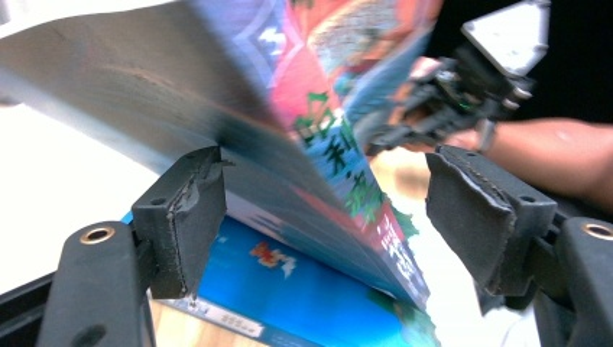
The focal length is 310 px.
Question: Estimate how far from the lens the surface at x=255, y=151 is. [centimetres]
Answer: The depth is 10.3 centimetres.

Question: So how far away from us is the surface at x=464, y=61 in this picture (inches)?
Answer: Approximately 11.1 inches.

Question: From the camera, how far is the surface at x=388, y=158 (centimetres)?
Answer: Looks like 44.8 centimetres.

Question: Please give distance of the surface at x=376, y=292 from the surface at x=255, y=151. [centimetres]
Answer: The distance is about 16.8 centimetres.

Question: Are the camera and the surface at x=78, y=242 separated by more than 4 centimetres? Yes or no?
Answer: Yes.

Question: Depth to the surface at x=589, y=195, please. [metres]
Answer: Close to 0.412 metres.

